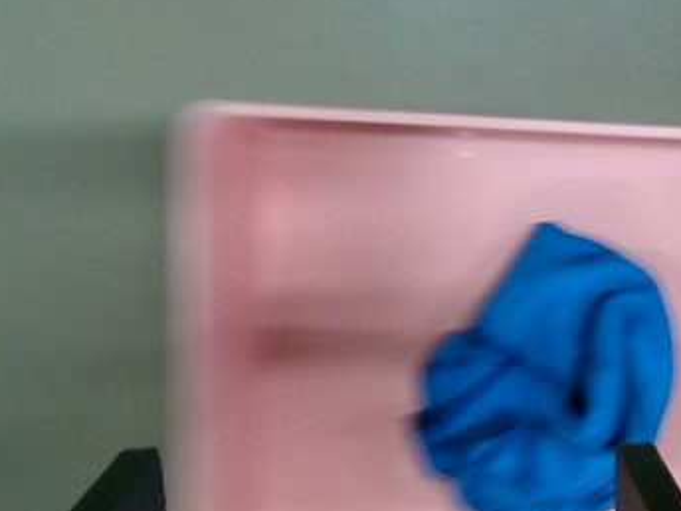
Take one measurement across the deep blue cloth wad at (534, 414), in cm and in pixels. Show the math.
Real size ≈ 13.5 cm
Opposite edges: (464, 500), (651, 275)
Size in the image = √((651 - 464)² + (500 - 275)²) = 293 px
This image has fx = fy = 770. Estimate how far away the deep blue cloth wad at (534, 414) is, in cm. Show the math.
Distance from the camera = focal length · real size / size in the image = 770 · 13.5 / 293 = 35.5 cm
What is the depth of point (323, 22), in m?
0.349
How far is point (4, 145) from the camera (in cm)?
34.9
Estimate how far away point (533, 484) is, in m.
0.335
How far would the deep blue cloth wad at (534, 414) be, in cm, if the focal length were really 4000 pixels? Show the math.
Distance from the camera = focal length · real size / size in the image = 4000 · 13.5 / 293 = 184.3 cm
